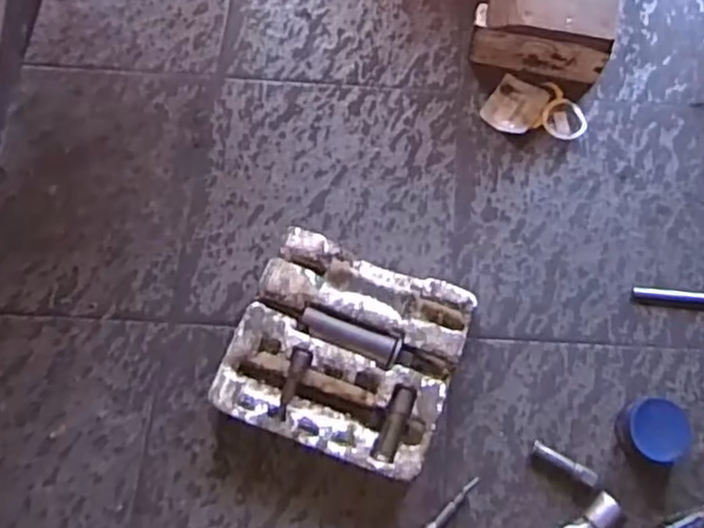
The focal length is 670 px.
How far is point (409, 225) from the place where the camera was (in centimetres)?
76.5

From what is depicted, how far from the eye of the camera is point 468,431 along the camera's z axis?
70.3cm

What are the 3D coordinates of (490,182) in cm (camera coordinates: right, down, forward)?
(16.3, -9.6, 76.8)

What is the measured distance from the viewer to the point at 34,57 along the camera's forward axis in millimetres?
853

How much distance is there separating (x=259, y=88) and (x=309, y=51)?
0.077 metres

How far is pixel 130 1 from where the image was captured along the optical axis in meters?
0.870

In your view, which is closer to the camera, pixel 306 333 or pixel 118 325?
pixel 306 333

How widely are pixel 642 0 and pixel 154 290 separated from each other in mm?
701

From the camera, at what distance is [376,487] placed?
2.281 feet

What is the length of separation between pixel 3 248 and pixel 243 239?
26.0cm

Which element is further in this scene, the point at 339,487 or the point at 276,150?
the point at 276,150

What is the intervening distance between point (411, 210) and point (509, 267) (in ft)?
0.424

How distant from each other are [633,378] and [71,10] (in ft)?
2.645

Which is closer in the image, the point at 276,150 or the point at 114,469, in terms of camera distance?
the point at 114,469

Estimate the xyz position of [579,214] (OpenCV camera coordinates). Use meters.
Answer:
(0.264, -0.058, 0.749)

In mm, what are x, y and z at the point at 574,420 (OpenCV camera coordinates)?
(232, 161, 698)

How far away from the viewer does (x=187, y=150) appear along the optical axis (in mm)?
810

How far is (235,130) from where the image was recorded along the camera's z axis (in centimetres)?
81.2

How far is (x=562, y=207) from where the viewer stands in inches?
29.58

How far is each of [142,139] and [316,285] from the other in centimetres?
29.1

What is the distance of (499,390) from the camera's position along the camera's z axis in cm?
71.1
